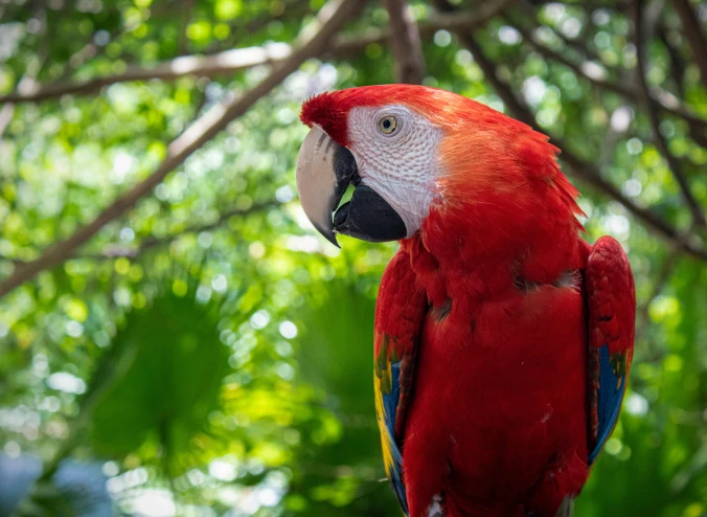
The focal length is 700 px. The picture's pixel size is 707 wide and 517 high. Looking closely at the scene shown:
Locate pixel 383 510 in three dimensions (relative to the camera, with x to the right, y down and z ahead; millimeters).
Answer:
(103, 872, 2403)

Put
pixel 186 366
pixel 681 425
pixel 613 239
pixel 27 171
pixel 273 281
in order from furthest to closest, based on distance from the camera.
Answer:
pixel 27 171, pixel 273 281, pixel 681 425, pixel 186 366, pixel 613 239

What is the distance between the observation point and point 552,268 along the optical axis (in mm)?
1277

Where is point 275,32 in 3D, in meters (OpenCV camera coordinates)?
(-0.41, -1.18, 3.65)

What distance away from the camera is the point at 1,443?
13.3ft

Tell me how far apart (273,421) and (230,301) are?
2.02 feet

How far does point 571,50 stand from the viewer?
13.0 ft

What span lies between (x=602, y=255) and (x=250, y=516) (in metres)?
1.53

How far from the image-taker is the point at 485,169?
1.20 m

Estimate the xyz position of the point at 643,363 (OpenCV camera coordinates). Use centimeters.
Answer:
(145, 52, 343)

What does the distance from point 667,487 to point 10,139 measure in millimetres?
3462

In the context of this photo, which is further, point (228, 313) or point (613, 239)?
point (228, 313)

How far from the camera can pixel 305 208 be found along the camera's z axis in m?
1.34

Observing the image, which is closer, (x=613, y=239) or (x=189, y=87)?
(x=613, y=239)

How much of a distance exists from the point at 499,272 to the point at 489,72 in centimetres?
156

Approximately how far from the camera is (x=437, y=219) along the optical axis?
1209 mm

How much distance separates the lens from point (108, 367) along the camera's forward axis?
6.66 feet

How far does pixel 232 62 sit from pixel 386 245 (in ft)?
3.90

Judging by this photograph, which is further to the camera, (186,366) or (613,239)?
(186,366)

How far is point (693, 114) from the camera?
113 inches

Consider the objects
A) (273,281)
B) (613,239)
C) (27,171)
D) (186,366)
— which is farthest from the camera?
(27,171)

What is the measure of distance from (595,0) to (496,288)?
8.37 feet

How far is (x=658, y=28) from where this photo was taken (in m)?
3.49
